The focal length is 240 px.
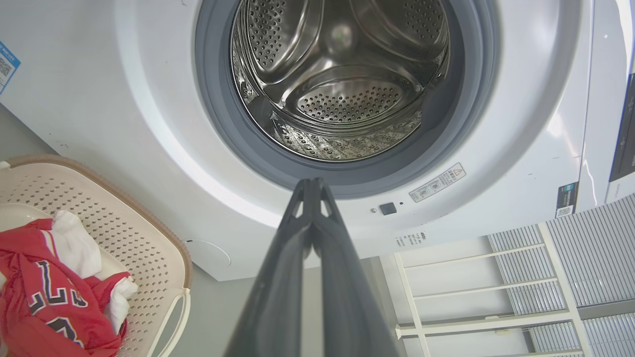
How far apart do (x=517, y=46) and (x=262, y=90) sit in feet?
1.960

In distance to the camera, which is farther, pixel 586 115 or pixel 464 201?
pixel 464 201

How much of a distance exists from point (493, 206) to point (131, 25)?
20.32 inches

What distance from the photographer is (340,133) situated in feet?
2.467

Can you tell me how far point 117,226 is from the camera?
1.279ft

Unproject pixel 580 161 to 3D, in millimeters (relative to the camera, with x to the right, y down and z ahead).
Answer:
(327, -9, 287)

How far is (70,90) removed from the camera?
1.024 ft

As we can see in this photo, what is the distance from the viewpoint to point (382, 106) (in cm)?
72.6

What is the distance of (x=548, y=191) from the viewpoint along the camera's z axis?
31.6cm

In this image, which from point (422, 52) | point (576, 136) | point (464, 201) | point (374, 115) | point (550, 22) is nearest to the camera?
point (550, 22)

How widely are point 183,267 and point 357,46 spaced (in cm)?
62.5

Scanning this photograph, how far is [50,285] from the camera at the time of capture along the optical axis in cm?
29.0

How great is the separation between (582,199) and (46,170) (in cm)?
72.6

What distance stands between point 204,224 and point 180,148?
0.519 ft

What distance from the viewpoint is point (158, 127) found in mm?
339

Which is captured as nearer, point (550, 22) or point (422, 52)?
point (550, 22)

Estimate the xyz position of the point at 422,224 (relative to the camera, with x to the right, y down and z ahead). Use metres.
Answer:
(0.165, 0.087, 0.380)

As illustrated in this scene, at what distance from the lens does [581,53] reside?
22.0 centimetres

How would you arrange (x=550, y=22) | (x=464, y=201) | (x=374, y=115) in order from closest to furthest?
(x=550, y=22), (x=464, y=201), (x=374, y=115)

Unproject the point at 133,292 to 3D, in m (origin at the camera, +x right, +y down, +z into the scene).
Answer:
(-0.300, 0.202, 0.385)

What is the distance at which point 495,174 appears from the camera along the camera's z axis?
31.7cm

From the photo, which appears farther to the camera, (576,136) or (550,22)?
(576,136)

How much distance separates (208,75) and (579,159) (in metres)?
0.471
